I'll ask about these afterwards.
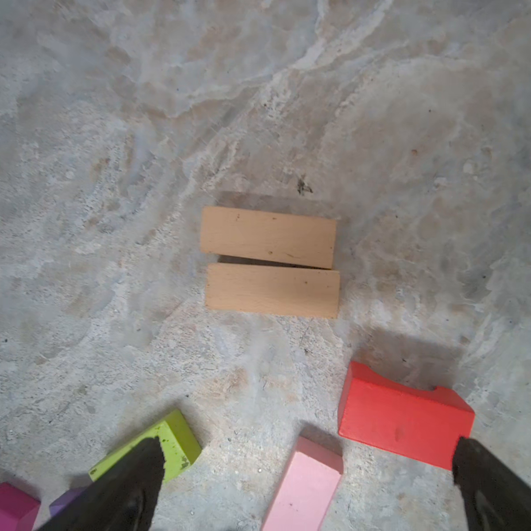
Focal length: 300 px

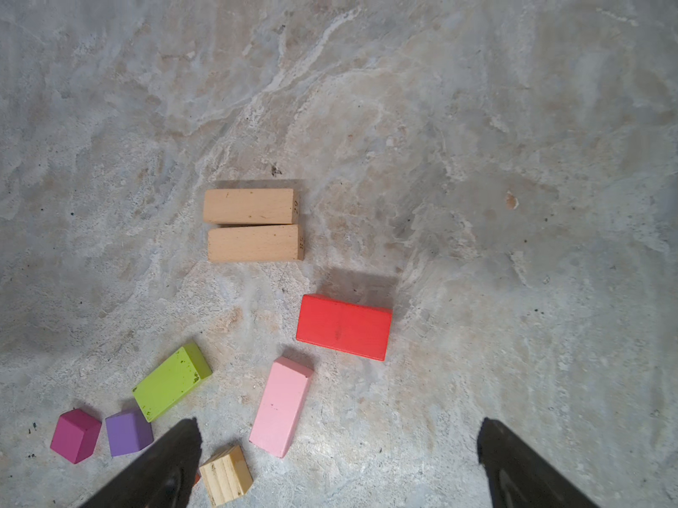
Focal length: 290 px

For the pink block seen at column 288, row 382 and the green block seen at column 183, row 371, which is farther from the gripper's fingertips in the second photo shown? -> green block
